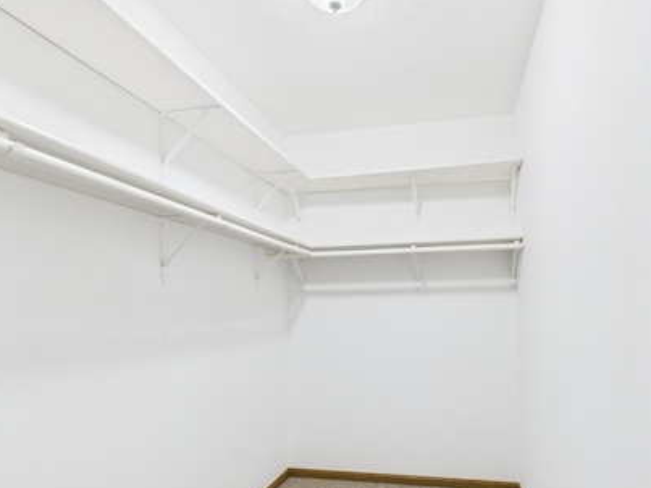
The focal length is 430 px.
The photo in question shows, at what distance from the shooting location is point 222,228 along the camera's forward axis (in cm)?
200

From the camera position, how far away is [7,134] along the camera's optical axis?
1.14 metres

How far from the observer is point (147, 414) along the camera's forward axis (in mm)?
1840

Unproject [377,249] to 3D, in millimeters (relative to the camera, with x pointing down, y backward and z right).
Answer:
(46, -2777, 349)

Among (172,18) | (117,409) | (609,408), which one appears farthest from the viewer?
(172,18)

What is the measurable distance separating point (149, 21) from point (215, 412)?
185cm

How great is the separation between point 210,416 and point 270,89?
1.86 m

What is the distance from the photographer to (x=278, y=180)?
2.91 meters

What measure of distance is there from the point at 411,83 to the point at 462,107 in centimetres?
49

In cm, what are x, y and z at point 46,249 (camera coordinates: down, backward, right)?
(3, -150, -88)

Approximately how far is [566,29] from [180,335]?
1966 mm

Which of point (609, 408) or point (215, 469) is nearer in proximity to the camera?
point (609, 408)

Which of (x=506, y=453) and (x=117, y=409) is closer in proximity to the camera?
(x=117, y=409)

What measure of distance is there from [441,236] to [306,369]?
1.38 m

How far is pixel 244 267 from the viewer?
2651mm

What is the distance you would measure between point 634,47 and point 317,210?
100 inches

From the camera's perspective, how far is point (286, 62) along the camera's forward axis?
2377 mm

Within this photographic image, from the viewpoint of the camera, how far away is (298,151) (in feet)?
11.0

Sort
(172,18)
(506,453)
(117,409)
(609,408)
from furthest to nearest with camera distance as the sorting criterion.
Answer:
(506,453) → (172,18) → (117,409) → (609,408)

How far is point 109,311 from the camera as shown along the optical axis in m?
1.71

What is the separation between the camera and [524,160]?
2362 mm

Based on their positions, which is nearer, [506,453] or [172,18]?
[172,18]

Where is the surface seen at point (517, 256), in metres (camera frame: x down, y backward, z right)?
(0.08, -2.65, 1.25)
